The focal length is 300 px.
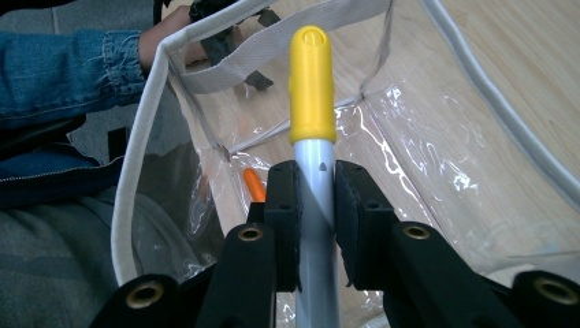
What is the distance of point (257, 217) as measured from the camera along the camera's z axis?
0.09m

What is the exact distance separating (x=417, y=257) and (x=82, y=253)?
35.4 centimetres

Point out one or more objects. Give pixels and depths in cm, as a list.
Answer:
- yellow-capped marker [312,89]: 12.5 cm

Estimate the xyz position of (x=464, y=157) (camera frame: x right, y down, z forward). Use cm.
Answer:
(20.8, -0.7, 35.1)

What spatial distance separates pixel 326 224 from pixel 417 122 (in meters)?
0.32

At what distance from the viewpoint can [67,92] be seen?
37.9cm

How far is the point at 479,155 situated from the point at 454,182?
4.9 cm

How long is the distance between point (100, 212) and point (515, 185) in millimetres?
495

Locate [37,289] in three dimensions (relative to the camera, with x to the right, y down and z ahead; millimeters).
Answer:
(-227, 113, 267)

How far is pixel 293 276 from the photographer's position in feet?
0.26

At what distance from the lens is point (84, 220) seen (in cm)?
34.6

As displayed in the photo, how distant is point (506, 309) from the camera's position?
0.05 meters

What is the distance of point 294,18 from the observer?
23.8 cm

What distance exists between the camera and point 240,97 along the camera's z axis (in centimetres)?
40.2

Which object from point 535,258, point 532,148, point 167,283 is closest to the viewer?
point 167,283

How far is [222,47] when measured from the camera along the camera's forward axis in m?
0.35

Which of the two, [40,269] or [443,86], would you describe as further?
[443,86]
